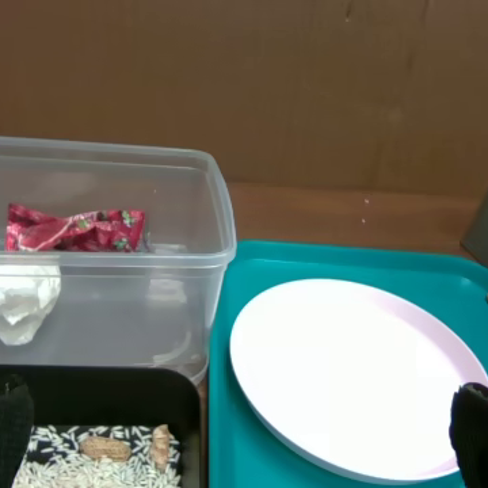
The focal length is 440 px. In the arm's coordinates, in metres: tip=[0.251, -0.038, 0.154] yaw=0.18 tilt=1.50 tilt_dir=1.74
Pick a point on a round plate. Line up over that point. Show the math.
Round plate: pixel (353, 365)
Going straight down, the gripper lands: below the picture
Gap right in the picture ≈ 0.106 m
Gap up in the picture ≈ 0.176 m
Picture right, in the arm's axes = (cos(yaw), sin(yaw)) = (cos(0.18), sin(0.18)) = (0.984, 0.179)
Picture up, in the arm's axes = (-sin(yaw), cos(yaw)) = (-0.179, 0.984)
Move = gap right × picture right + gap up × picture up = 0.106 × (0.984, 0.179) + 0.176 × (-0.179, 0.984) = (0.073, 0.192) m
Goal = tip + move = (0.251, -0.038) + (0.073, 0.192) = (0.324, 0.154) m
Length of the move = √(0.073² + 0.192²) = 0.205 m
Lined up to begin with (within 0.02 m)? 0.205 ≥ 0.02, so no
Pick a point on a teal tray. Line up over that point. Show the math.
Teal tray: pixel (439, 282)
Going straight down, the gripper lands: below the picture
Gap right in the picture ≈ 0.229 m
Gap up in the picture ≈ 0.311 m
Picture right, in the arm's axes = (cos(yaw), sin(yaw)) = (cos(0.18), sin(0.18)) = (0.984, 0.179)
Picture up, in the arm's axes = (-sin(yaw), cos(yaw)) = (-0.179, 0.984)
Move = gap right × picture right + gap up × picture up = 0.229 × (0.984, 0.179) + 0.311 × (-0.179, 0.984) = (0.170, 0.347) m
Goal = tip + move = (0.251, -0.038) + (0.170, 0.347) = (0.421, 0.309) m
Length of the move = √(0.170² + 0.347²) = 0.386 m
Lined up to begin with (within 0.02 m)? 0.386 ≥ 0.02, so no
